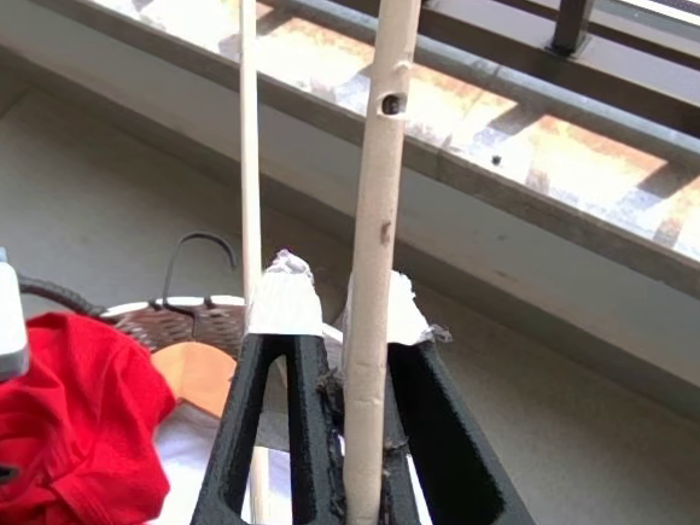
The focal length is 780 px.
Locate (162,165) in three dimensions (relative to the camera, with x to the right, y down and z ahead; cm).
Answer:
(-24.6, -12.5, 101.0)

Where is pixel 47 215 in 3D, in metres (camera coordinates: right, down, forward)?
(-0.398, -0.062, 1.000)

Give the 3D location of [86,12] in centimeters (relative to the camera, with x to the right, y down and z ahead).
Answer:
(-27.4, -25.8, 80.4)

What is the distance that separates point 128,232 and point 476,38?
51.6 centimetres

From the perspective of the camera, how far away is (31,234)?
38.93 inches

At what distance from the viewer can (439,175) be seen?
68.7 cm

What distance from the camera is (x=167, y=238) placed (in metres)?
0.962

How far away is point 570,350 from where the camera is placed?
2.721 feet

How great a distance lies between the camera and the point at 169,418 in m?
0.487

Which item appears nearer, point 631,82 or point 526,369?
point 631,82

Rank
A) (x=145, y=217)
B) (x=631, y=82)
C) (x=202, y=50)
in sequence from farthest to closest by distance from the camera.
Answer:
(x=145, y=217)
(x=202, y=50)
(x=631, y=82)

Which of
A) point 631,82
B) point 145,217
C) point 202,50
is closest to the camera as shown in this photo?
point 631,82

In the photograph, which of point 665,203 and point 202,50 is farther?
point 202,50

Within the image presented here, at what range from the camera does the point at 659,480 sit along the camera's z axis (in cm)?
78.1

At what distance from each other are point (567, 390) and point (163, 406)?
0.498 m

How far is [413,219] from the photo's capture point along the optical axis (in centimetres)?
78.3

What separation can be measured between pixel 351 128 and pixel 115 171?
17.21 inches

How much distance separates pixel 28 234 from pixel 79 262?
0.090 m

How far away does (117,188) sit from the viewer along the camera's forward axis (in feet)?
3.291

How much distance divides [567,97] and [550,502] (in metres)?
0.397

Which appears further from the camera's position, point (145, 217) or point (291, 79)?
point (145, 217)

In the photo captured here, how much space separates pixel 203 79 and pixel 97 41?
16.5 cm

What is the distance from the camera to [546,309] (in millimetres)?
783
